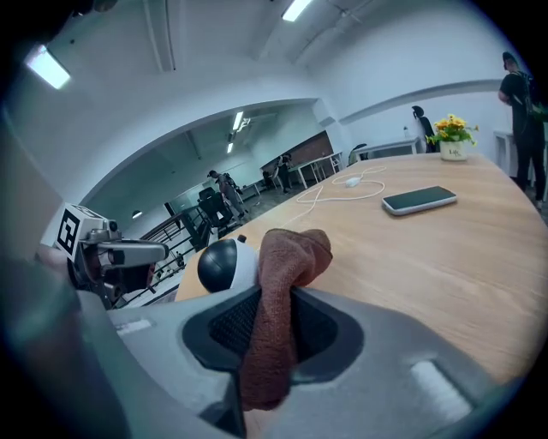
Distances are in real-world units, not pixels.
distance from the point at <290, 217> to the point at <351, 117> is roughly 3.2 m
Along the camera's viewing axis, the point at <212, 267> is 0.1 m out.
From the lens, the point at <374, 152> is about 2.2 m away.
